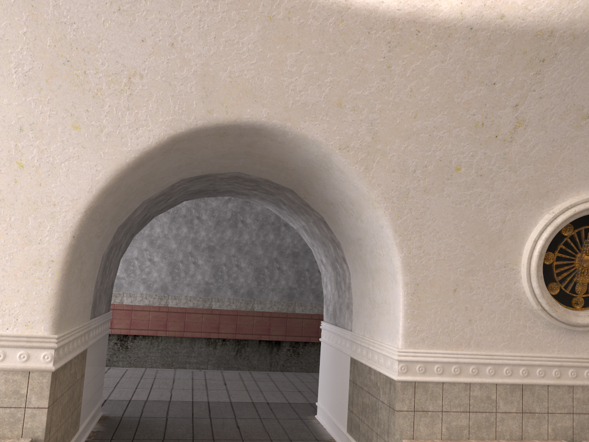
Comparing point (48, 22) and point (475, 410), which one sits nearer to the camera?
point (48, 22)

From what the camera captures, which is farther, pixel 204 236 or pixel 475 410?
pixel 204 236

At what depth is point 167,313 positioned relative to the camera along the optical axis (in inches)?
464

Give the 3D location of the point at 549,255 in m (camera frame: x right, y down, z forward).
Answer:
(2.21, 0.30, 4.44)

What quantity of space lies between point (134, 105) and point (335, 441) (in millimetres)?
4184

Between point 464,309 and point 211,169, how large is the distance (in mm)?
2765

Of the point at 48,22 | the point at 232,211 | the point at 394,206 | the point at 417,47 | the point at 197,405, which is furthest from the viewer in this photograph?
the point at 232,211

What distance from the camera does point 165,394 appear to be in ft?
24.1

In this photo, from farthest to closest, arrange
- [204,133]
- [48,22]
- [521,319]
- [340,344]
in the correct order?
[340,344] → [521,319] → [204,133] → [48,22]

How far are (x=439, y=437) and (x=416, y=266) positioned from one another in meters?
1.43

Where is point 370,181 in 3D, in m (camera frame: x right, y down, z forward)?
(0.59, -0.31, 4.00)

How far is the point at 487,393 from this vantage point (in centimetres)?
437

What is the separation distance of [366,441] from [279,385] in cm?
386

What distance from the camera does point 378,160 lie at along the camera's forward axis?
3939 mm

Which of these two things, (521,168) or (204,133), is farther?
(521,168)

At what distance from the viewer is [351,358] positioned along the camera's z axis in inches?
214

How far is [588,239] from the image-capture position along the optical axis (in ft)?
14.6

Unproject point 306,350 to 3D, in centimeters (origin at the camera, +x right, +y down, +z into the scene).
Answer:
(30, 316, 1241)

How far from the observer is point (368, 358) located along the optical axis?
491 cm

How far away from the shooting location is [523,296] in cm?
447

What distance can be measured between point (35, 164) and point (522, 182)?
3.74 meters

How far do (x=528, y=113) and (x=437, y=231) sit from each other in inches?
44.8

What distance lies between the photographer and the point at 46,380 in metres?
3.72
